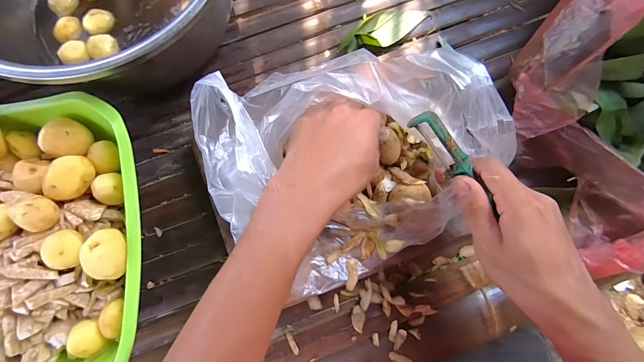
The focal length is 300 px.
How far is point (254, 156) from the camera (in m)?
0.195
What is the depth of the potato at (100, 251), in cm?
27.2
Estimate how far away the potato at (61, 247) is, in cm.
27.1
